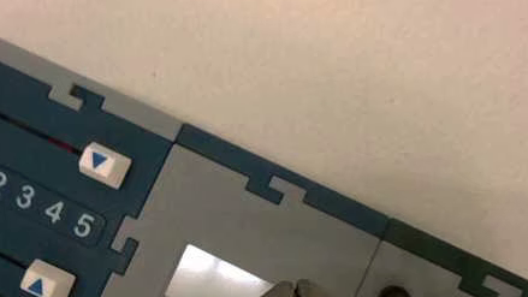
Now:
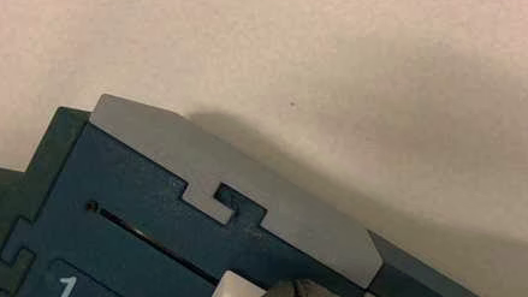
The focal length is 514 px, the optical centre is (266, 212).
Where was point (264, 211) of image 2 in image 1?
[102, 98]
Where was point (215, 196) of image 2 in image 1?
[70, 93]
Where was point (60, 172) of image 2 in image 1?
out of view
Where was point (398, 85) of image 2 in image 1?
[228, 54]
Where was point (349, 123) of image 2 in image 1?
[196, 84]
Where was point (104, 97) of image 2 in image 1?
out of view
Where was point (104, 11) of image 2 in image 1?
[13, 23]
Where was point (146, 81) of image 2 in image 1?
hidden
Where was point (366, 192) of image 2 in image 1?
[213, 132]
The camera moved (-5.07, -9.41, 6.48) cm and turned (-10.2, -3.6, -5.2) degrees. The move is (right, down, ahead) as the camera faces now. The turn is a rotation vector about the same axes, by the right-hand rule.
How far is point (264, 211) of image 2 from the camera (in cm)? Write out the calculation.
In image 1: (102, 98)
Lens distortion: small
Without the rotation = (102, 98) rotated by (10.2, 3.6, 5.2) degrees = (144, -14)
Parallax in y = -14 - 211 = -225 px
Pixels from centre = -14 - 212 = -226 px
Depth = (focal length · move down - pixels from centre · move ahead) / parallax = (514 · (-9.41) - (-226) · 6.48) / (-225) = (-4836.74 - (-1464.48)) / (-225) = -3372.26 / (-225) = 15.0 cm
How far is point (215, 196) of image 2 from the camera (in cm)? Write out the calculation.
In image 1: (70, 93)
Lens distortion: small
Without the rotation = (70, 93) rotated by (10.2, 3.6, 5.2) degrees = (111, -22)
Parallax in y = -22 - 196 = -218 px
Pixels from centre = -22 - 212 = -234 px
Depth = (focal length · move down - pixels from centre · move ahead) / parallax = (514 · (-9.41) - (-234) · 6.48) / (-218) = (-4836.74 - (-1516.32)) / (-218) = -3320.42 / (-218) = 15.2 cm
